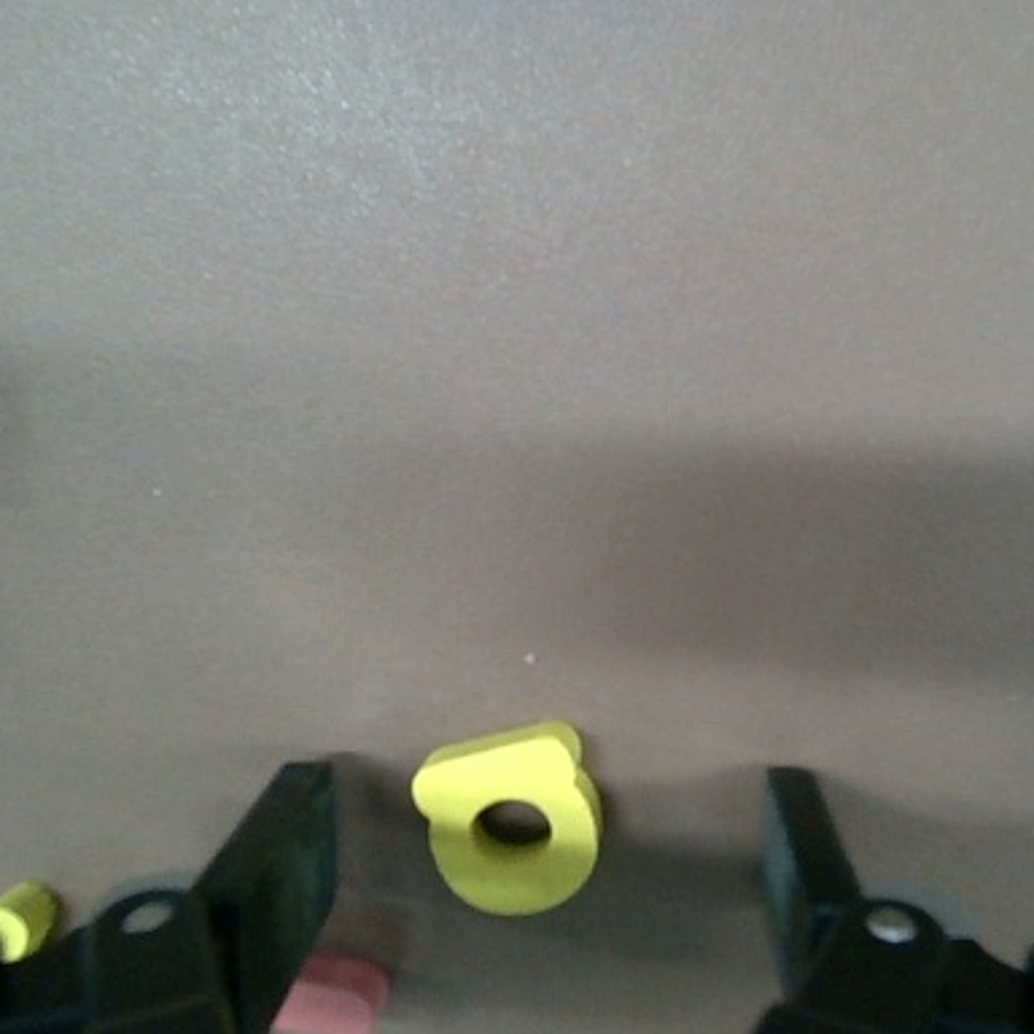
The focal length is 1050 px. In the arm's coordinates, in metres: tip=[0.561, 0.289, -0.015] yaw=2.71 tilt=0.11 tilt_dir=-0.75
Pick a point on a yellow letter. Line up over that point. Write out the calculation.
Yellow letter: pixel (515, 819)
Going straight down, the gripper lands at: (551, 817)
Gap right in the picture ≈ -0.004 m
Gap up in the picture ≈ 0.004 m
Picture right, in the arm's axes = (cos(yaw), sin(yaw)) = (cos(2.71), sin(2.71)) = (-0.908, 0.418)
Picture up, in the arm's axes = (-sin(yaw), cos(yaw)) = (-0.418, -0.908)
Move = gap right · picture right + gap up · picture up = -0.004 · (-0.908, 0.418) + 0.004 · (-0.418, -0.908) = (0.002, -0.005) m
Target = tip + move = (0.561, 0.289) + (0.002, -0.005) = (0.563, 0.284) m
Distance to move = √(0.002² + (-0.005)²) = 0.005 m
Already lined up (within 0.02 m)? 0.005 < 0.02, so yes
